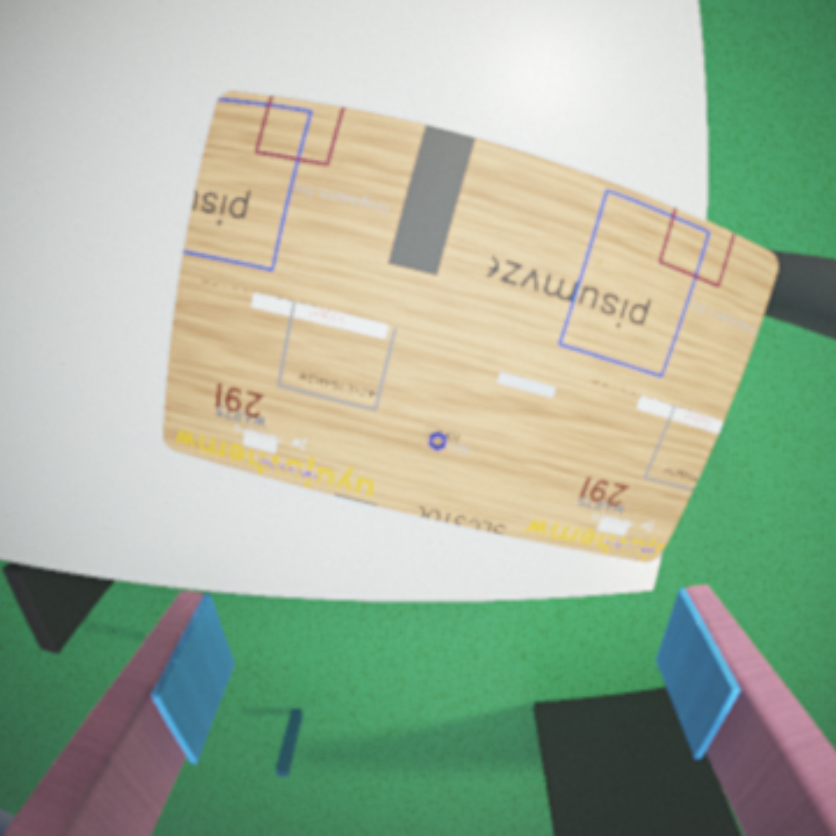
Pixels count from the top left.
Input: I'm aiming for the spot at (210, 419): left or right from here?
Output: left
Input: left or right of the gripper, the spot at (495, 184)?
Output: right
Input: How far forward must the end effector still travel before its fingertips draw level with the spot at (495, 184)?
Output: ~307 mm
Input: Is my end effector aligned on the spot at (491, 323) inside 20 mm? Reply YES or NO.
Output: NO
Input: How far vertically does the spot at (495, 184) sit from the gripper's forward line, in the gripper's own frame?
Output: up by 91 mm
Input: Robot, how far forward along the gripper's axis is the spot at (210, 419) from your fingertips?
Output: ~301 mm
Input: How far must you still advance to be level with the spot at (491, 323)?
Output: ~304 mm
